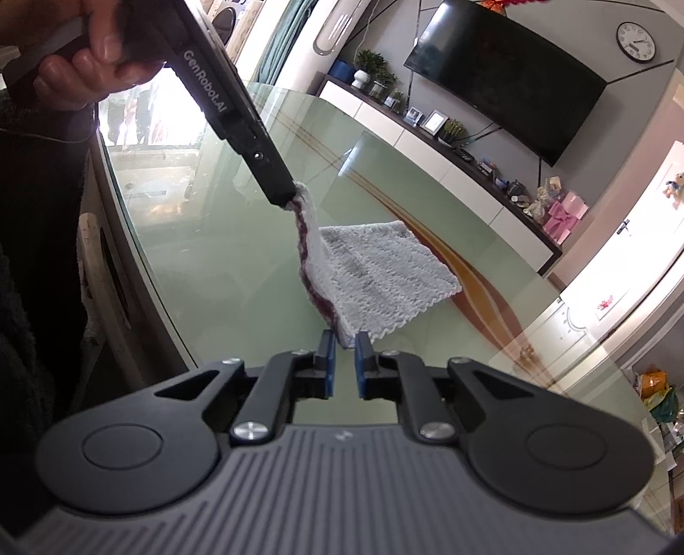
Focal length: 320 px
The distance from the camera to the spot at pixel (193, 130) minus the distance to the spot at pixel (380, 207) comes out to -8cm.
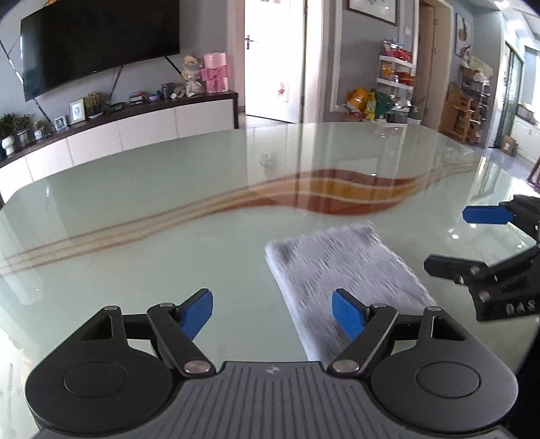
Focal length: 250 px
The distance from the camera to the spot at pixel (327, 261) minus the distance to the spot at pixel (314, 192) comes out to -14cm.
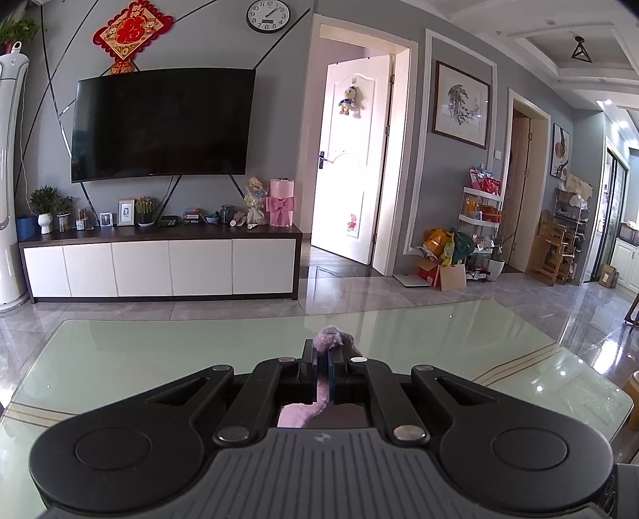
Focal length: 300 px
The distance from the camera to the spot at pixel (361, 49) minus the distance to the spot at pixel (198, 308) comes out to 64cm.
